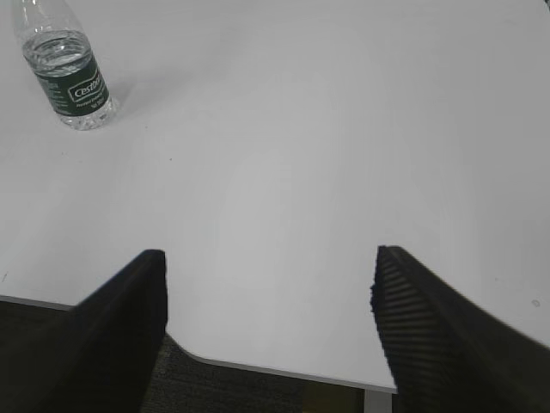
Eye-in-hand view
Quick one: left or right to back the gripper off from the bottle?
right
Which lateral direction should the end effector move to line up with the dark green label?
left
